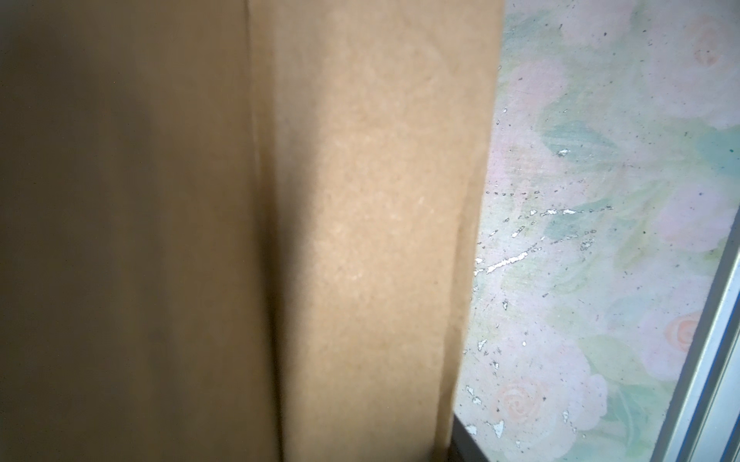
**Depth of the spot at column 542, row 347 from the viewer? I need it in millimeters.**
216 mm

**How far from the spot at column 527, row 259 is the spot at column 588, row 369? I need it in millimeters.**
101 mm

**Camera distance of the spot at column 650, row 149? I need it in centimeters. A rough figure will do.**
18 cm

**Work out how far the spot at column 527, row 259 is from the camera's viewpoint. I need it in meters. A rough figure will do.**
0.21 m

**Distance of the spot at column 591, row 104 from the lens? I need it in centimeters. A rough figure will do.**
18 cm

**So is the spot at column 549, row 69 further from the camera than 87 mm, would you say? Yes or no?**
yes

